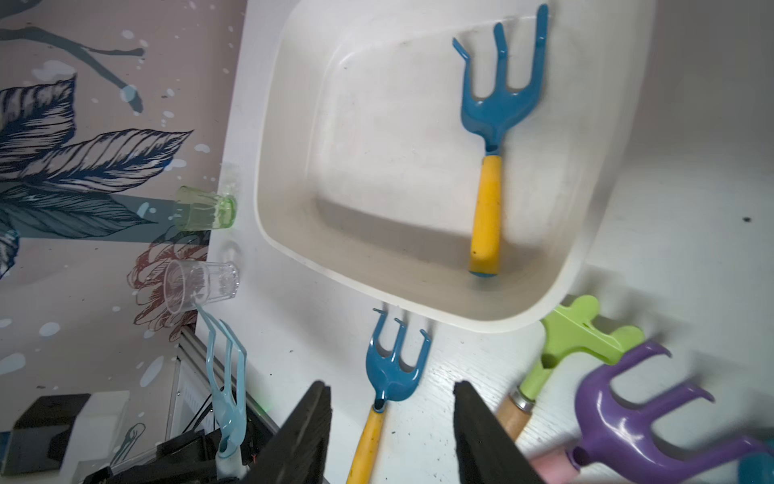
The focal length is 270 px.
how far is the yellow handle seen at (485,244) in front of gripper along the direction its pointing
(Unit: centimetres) 15.1
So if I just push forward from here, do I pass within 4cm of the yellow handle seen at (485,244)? No
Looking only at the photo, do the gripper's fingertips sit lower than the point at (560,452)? No
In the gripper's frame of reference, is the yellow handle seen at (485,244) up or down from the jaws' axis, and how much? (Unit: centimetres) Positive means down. 2.4
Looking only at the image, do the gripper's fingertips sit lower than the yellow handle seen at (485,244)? Yes
